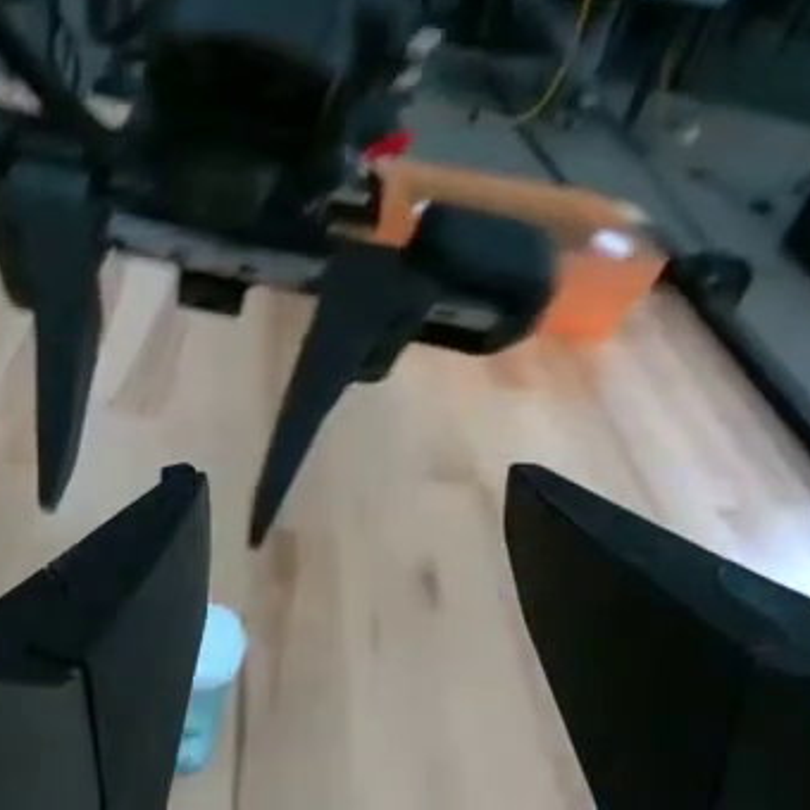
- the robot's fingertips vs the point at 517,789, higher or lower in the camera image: higher
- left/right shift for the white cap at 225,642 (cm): left 3.4
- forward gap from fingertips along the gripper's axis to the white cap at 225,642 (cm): 9.4
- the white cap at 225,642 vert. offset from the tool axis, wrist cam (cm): down 10.1
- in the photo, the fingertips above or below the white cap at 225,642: above
